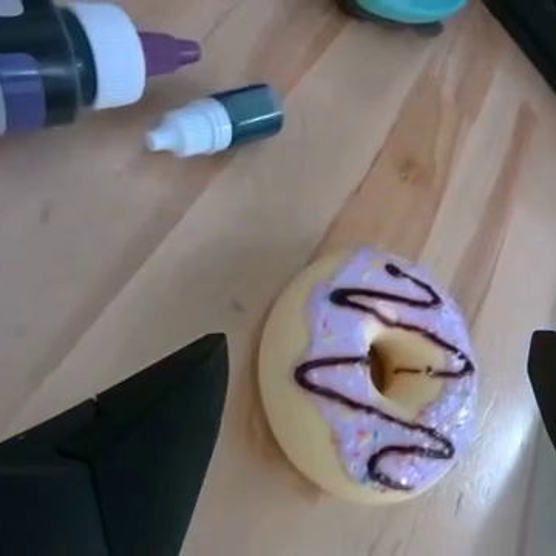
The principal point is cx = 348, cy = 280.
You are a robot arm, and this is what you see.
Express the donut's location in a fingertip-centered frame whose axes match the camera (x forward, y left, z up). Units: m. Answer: (0.042, 0.004, -0.006)
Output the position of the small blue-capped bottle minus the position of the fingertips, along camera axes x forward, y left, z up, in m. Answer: (0.054, 0.047, 0.069)
